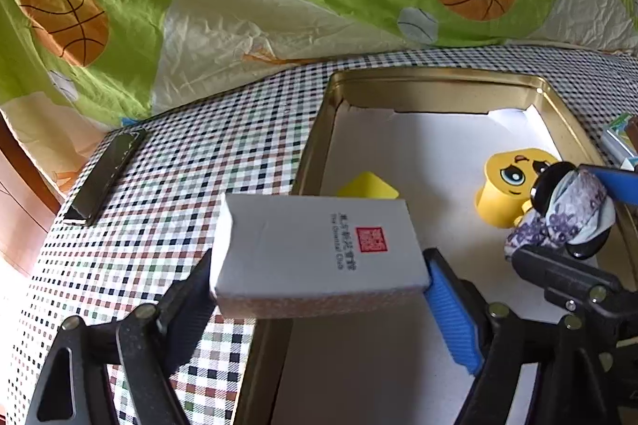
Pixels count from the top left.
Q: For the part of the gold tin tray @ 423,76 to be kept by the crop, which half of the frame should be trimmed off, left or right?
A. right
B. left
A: B
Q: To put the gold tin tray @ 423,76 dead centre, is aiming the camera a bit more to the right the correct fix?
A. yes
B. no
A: A
